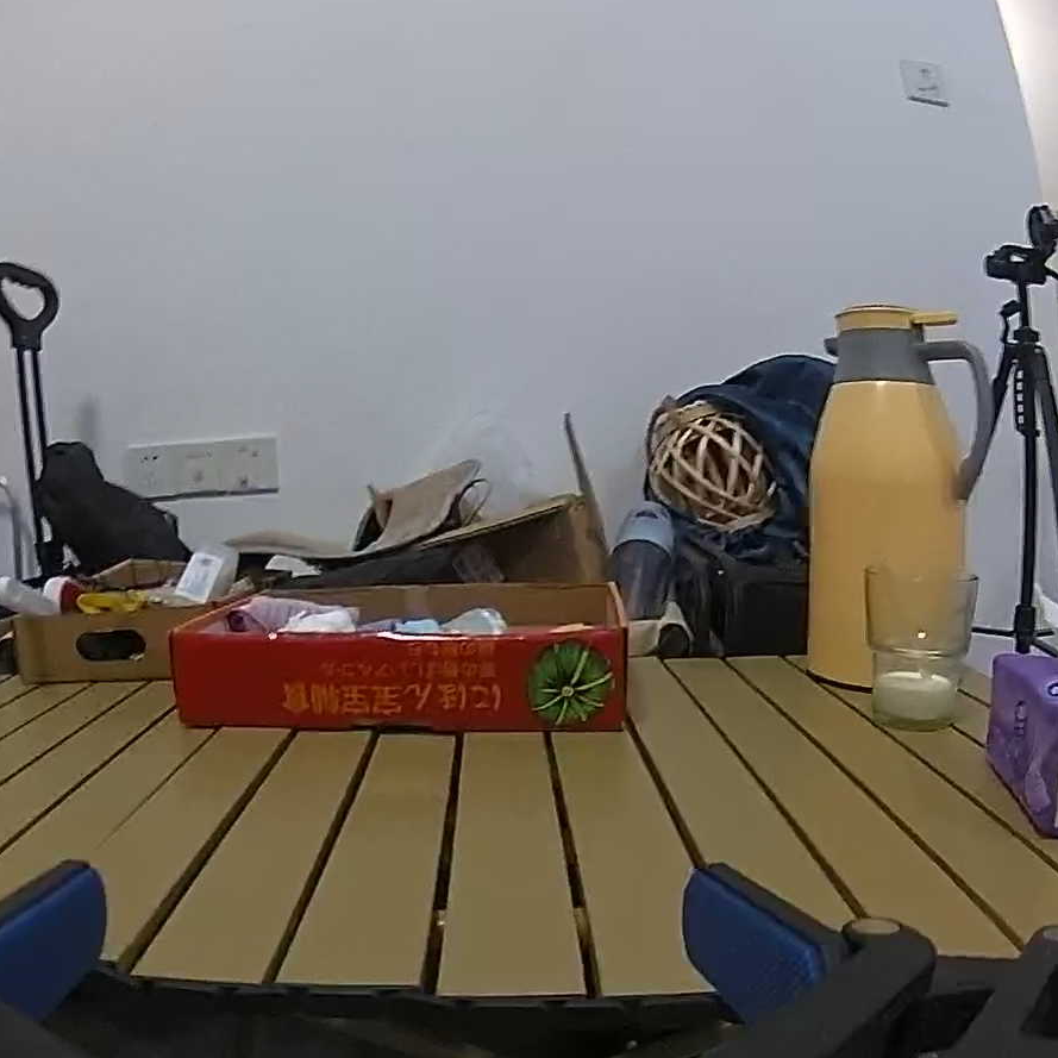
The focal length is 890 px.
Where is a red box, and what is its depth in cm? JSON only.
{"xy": [557, 669], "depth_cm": 57.6}
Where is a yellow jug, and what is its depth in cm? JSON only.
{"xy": [894, 487], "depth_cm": 59.3}
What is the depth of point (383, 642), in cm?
59.3
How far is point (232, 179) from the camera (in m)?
1.259
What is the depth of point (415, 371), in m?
1.303
